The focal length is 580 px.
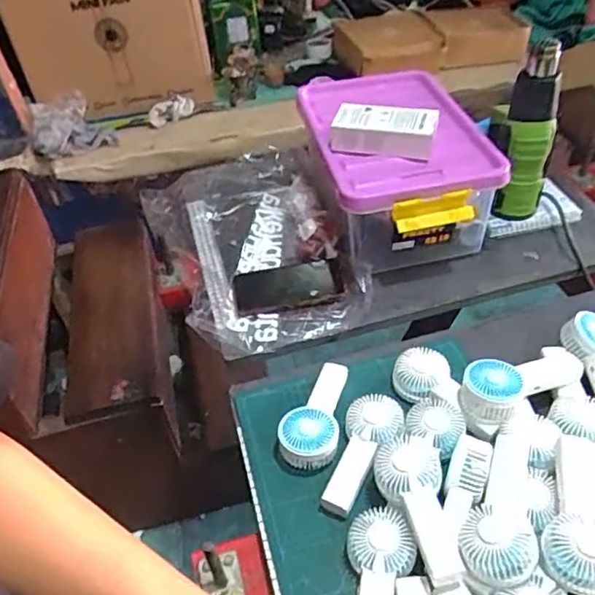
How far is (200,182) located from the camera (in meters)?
1.106

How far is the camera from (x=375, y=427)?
63.1 cm

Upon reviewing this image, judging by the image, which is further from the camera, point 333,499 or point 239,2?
point 239,2

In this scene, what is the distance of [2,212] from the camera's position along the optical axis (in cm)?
156.7

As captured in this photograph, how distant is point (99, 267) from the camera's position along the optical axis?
171.2cm

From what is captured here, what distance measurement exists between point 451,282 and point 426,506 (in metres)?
0.379

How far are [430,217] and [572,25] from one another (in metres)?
1.585

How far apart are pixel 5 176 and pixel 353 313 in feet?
3.798

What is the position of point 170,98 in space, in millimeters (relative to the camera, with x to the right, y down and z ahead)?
(-373, -586, 1699)

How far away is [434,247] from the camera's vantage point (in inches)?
33.54

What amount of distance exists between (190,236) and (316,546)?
0.578 metres

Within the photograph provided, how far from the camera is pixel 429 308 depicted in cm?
81.9

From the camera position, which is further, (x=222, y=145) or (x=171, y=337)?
(x=171, y=337)

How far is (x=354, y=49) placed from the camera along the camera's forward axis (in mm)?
1791

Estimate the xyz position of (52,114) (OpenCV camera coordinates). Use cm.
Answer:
(-70.4, -52.6, 165.4)

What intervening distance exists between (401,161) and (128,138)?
108.9cm

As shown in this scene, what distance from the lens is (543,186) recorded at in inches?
35.19

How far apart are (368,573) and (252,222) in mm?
612

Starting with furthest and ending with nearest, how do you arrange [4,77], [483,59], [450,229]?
[483,59] → [4,77] → [450,229]

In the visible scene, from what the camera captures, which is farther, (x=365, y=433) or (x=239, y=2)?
(x=239, y=2)

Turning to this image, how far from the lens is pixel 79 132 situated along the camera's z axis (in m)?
1.668

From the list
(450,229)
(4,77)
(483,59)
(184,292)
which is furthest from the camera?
(483,59)

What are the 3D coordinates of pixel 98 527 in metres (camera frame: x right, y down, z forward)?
(-0.136, 0.157, 0.394)
